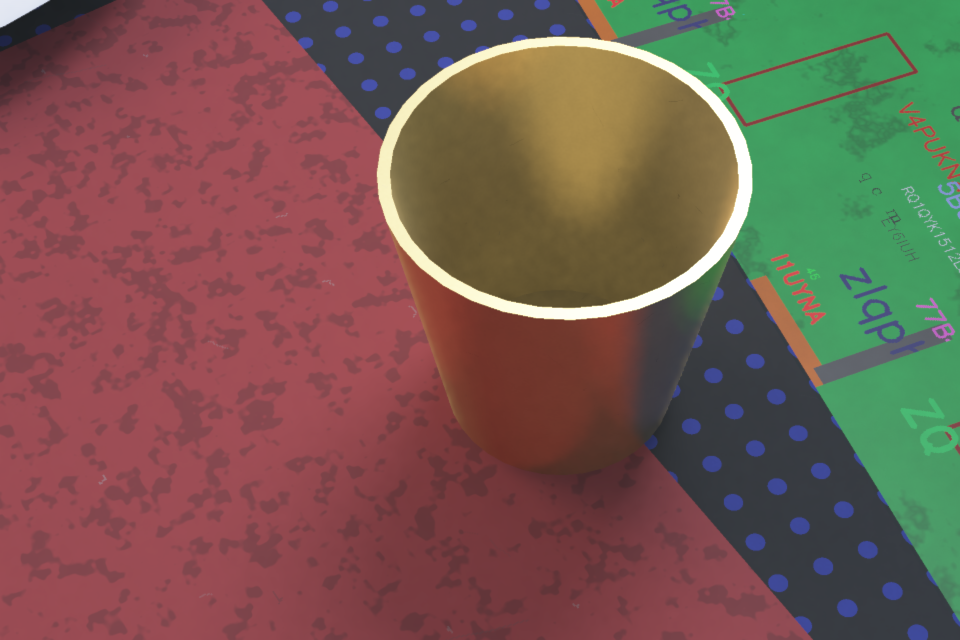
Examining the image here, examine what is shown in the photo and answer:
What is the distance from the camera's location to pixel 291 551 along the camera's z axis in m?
0.46

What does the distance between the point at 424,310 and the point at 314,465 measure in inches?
2.70

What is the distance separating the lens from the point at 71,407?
484mm

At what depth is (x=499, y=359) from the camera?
415mm

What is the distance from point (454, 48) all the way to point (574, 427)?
16.8 cm

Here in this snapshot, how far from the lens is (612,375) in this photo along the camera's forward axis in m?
0.42

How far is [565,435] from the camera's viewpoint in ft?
1.46

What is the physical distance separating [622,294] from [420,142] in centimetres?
8.5

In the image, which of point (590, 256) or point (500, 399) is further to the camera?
point (590, 256)

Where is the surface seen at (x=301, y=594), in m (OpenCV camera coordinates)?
(-0.045, 0.069, 0.448)

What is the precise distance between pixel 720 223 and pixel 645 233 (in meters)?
0.04

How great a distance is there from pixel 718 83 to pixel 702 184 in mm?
1125

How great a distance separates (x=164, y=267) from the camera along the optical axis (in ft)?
1.68

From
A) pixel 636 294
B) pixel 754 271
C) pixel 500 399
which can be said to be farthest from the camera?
pixel 754 271

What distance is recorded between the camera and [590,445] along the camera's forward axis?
0.45m

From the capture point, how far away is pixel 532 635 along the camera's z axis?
0.44 metres

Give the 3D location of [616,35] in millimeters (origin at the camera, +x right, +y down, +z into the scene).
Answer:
(121, -252, 1580)

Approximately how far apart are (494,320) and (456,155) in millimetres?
68

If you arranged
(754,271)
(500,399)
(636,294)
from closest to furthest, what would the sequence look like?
1. (500,399)
2. (636,294)
3. (754,271)

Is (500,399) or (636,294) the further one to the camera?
(636,294)

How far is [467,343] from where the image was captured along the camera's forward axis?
41.7 centimetres

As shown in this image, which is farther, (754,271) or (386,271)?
(754,271)

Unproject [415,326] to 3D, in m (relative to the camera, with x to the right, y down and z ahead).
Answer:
(-0.018, 0.002, 0.498)
